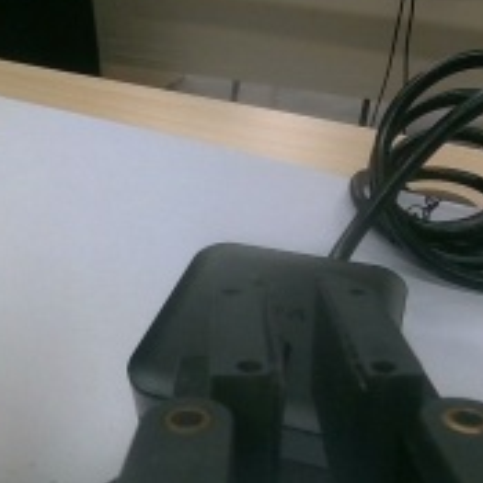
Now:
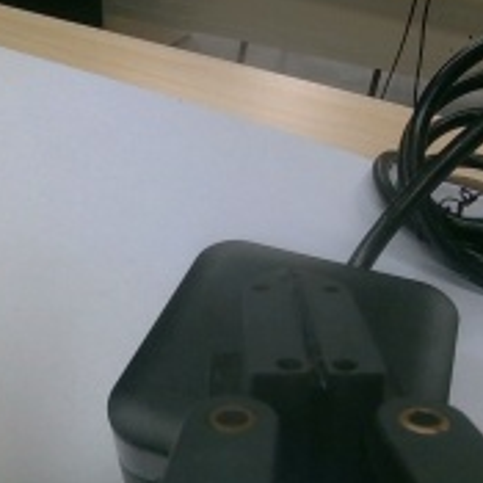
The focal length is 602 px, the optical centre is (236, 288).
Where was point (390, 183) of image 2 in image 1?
[364, 196]
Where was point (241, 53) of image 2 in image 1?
[234, 93]
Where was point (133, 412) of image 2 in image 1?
[151, 377]
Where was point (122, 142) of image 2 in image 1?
[126, 176]
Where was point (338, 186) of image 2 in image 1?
[319, 203]
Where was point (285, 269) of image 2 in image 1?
[266, 263]
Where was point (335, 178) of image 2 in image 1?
[317, 196]
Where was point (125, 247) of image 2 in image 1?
[133, 265]
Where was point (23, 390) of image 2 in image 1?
[52, 388]
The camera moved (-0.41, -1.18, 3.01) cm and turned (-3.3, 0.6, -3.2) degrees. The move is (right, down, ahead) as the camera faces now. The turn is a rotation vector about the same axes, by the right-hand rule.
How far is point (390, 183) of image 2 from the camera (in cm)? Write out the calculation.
Match in image 1: (364, 196)
Lens distortion: small
With the camera's turn undone = (364, 196) rotated by (3.3, -0.6, 3.2) degrees = (365, 168)
Disparity in x = 365 − 390 = -25 px
Pixels from centre = 365 − 236 = 129 px
Depth = (focal length × move right − pixels from centre × move ahead) / disparity = (602 × (-0.41) − 129 × 3.01) / (-25) = (-246.82 − 388.29) / (-25) = -635.11 / (-25) = 25.4 cm
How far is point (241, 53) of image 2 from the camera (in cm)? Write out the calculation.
Match in image 1: (234, 93)
Lens distortion: small
With the camera's turn undone = (234, 93) rotated by (3.3, -0.6, 3.2) degrees = (240, 54)
Disparity in x = 240 − 241 = -1 px, too small to triangulate
Depth by eye ≈ 147.1 cm
